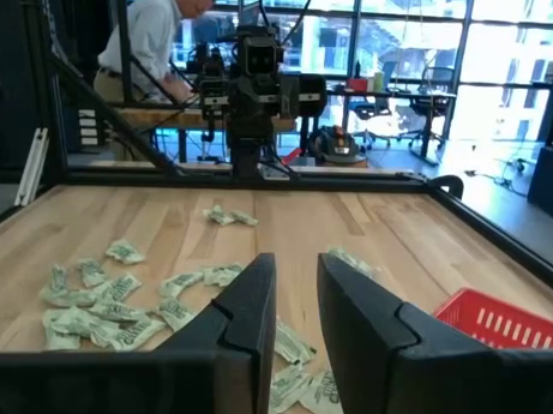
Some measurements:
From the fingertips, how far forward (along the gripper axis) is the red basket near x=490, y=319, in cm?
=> Around 18.1 centimetres forward.
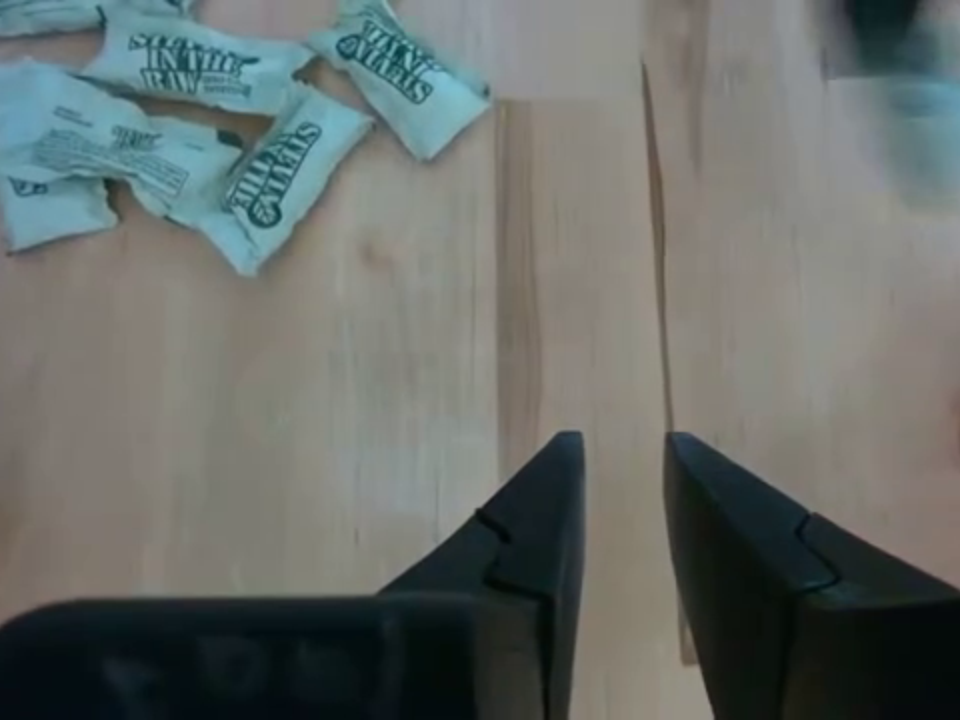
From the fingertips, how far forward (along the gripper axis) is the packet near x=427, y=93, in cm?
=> Around 9.6 centimetres forward.
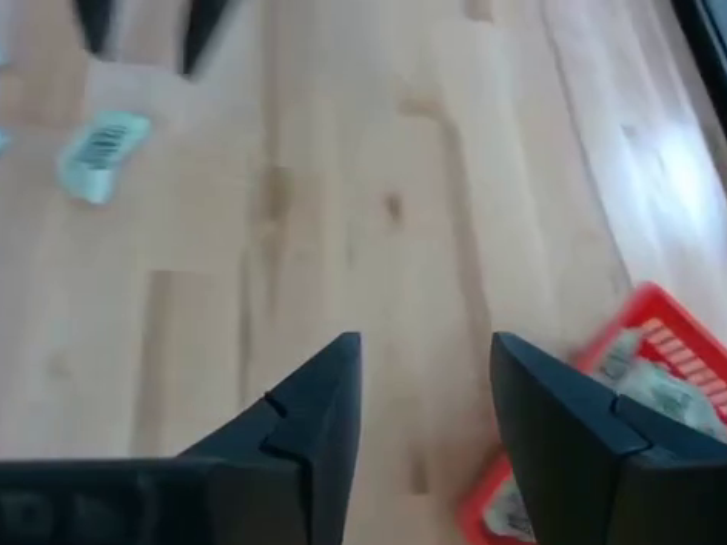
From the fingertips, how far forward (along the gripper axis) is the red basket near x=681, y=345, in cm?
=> Around 12.4 centimetres forward.
